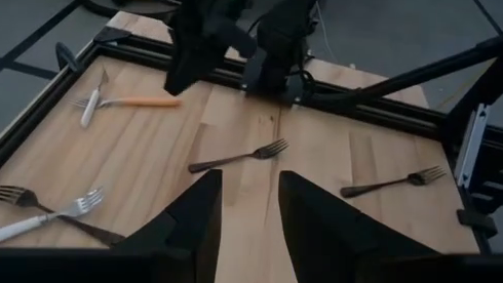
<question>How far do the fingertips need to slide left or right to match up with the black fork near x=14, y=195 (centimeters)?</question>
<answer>left: 29.5 cm</answer>
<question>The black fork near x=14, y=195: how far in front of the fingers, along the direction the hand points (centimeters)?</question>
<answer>~29.0 cm</answer>
